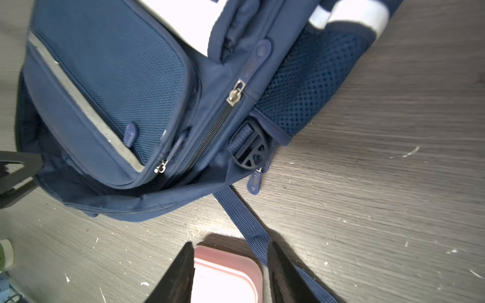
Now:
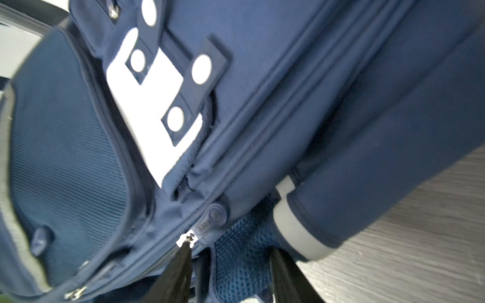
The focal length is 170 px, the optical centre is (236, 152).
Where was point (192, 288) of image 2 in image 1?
on the gripper
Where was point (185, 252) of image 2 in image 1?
on the gripper
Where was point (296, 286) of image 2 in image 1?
on the gripper
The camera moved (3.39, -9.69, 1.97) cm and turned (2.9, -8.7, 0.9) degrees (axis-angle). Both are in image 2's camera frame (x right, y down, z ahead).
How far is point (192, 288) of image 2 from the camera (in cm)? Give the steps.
Same point in image 1: it moves with the camera, so can't triangulate
Estimated depth ≈ 7.0 cm
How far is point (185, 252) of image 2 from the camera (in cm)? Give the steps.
Same point in image 1: it moves with the camera, so can't triangulate
Estimated depth ≈ 7.8 cm
